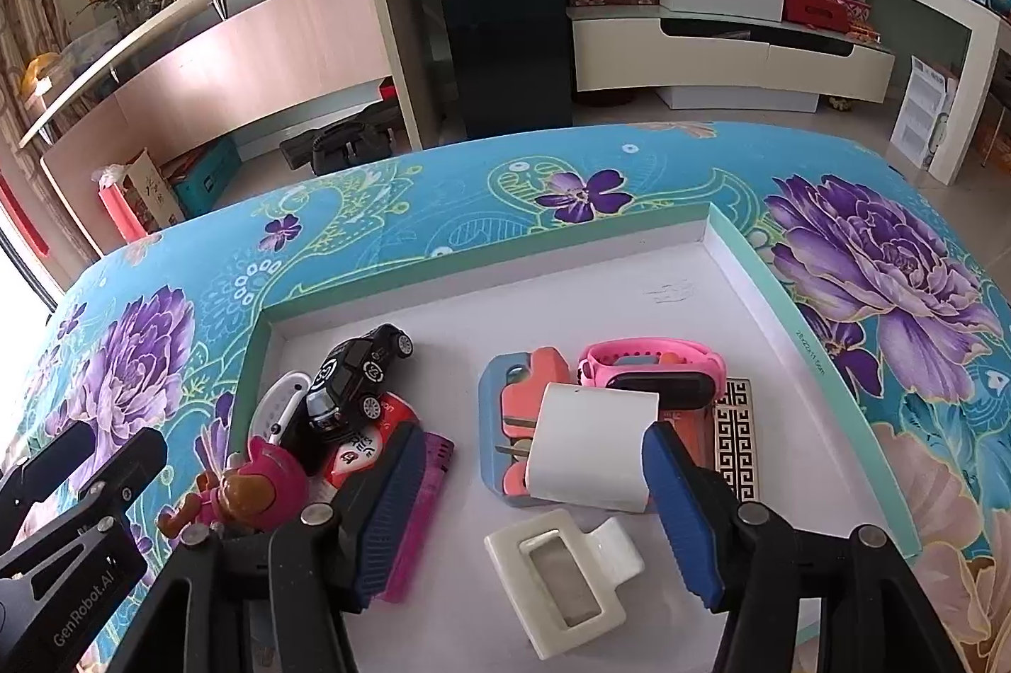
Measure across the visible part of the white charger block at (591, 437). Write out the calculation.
Actual size ≈ 4.2 cm
Edges: (585, 505), (597, 387)
Size in the image = √((597 - 585)² + (505 - 387)²) = 119 px
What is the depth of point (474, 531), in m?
0.169
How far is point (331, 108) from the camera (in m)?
1.345
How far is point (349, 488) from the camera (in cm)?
8.4
